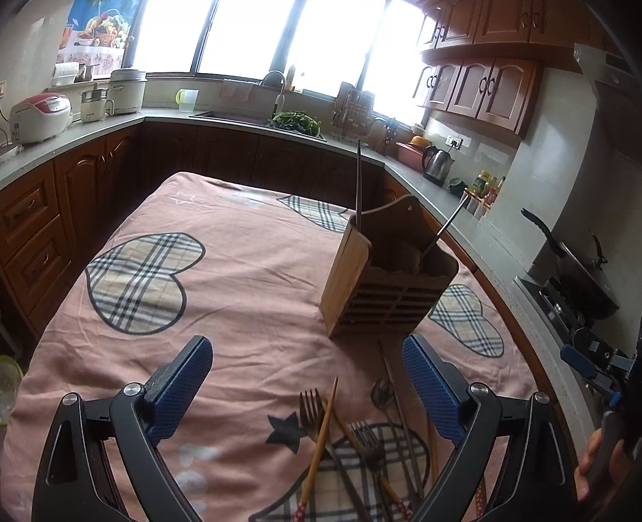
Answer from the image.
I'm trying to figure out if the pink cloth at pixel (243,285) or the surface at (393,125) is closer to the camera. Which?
pink cloth at pixel (243,285)
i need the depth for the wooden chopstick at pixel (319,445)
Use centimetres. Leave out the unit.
19.7
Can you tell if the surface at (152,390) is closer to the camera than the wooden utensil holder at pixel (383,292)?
yes
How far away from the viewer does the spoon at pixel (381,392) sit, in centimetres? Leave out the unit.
25.5
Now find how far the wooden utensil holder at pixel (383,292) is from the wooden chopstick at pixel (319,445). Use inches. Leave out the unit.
7.2
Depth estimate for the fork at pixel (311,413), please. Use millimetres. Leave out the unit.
226
